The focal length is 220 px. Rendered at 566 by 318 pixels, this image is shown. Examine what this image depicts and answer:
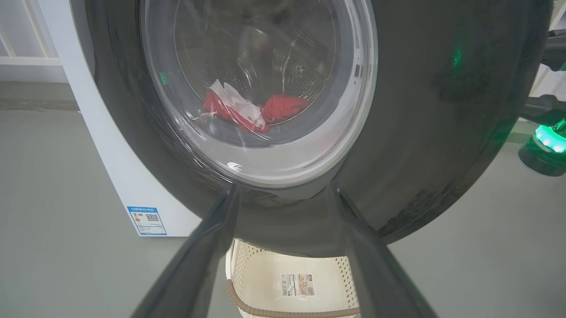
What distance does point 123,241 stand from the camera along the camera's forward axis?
54.9 cm

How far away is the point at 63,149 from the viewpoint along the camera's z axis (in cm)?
82.1

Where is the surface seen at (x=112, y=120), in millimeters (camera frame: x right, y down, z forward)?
(-291, -59, 359)

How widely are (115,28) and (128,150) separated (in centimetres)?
21.5

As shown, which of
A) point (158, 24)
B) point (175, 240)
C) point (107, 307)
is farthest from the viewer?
point (175, 240)

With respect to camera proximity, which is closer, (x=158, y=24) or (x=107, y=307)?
(x=158, y=24)

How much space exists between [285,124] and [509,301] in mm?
711

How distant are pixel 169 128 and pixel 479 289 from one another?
2.656 ft

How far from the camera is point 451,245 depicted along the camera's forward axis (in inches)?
24.75

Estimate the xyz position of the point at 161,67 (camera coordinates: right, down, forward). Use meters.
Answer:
(-0.190, -0.138, 0.332)

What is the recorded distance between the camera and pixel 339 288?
0.50 metres

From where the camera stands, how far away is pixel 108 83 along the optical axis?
0.30 m

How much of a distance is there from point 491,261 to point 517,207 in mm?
382

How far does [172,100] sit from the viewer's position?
1.177 ft

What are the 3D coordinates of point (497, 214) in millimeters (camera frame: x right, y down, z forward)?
(781, 214, 752)

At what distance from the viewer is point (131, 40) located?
0.28 m

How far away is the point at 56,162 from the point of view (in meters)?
0.76

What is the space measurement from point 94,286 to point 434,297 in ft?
2.57

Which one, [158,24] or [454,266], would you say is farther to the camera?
[454,266]

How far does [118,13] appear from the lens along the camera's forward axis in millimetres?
258

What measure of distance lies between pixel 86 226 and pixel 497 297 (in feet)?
3.59

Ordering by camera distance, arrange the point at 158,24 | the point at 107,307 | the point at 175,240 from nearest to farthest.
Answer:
the point at 158,24 < the point at 107,307 < the point at 175,240

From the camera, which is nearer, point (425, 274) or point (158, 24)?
point (158, 24)
